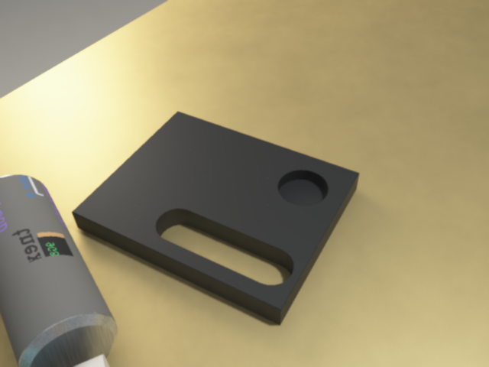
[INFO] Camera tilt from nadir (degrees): 45 deg
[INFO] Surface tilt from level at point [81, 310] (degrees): 30 deg
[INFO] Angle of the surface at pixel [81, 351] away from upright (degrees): 0 deg
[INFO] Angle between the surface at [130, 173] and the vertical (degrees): 90 deg
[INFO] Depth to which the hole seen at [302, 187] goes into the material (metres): 0.010 meters
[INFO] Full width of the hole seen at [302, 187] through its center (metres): 0.037 meters
